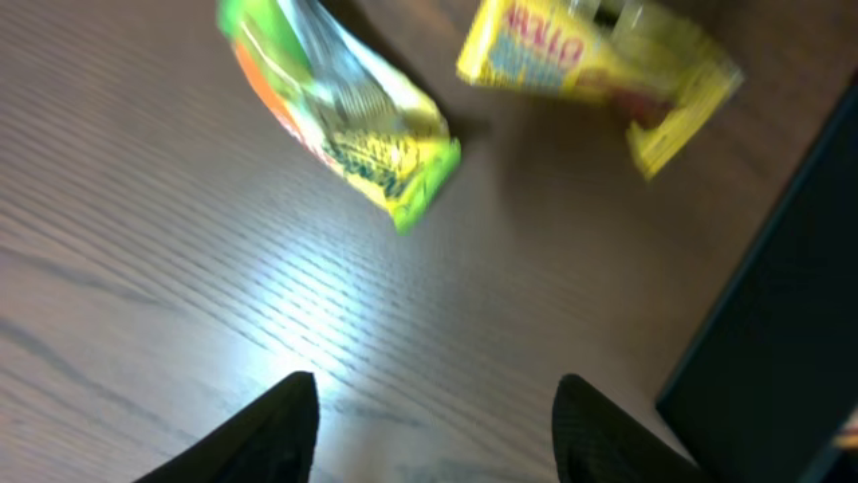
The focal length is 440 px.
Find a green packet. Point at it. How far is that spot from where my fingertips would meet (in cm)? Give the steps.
Where the fingertips would meet: pixel (428, 396), depth ≈ 9.5 cm
Green packet: pixel (343, 101), depth ≈ 18.1 cm
Ahead = object depth - fingertip depth = 18.1 - 9.5 = 8.6 cm
Right of the fingertips ≈ -3.6 cm
Down from the fingertips ≈ -9.2 cm
Straight-line distance = sqrt(ahead^2 + right^2 + down^2) = sqrt(8.6^2 + (-3.6)^2 + (-9.2)^2) = 13.1 cm
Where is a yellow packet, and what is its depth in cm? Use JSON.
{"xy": [614, 52], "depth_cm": 15.8}
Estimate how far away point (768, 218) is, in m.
0.20
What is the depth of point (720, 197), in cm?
20.4
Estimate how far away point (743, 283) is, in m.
0.20
